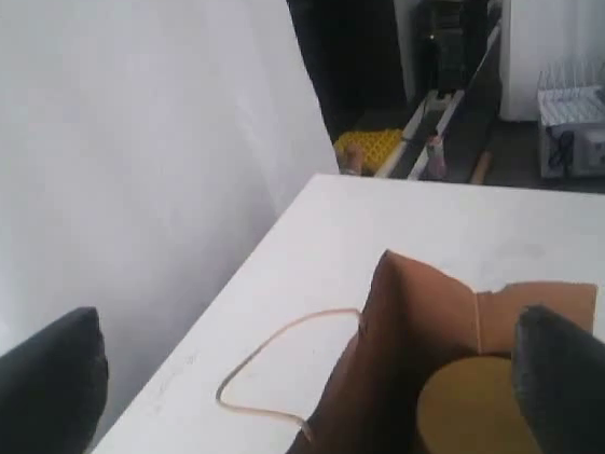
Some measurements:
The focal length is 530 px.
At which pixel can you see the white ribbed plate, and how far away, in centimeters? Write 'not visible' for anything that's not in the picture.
not visible

From the camera, how far is the surface at x=115, y=118? (Unit: centimeters)
approx. 66.9 cm

Let me know the depth of the round tan lid. (Unit: centimeters)
Write 'not visible' for anything that's not in the picture.
approx. 31.6 cm

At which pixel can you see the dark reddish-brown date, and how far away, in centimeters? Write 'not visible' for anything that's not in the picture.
not visible

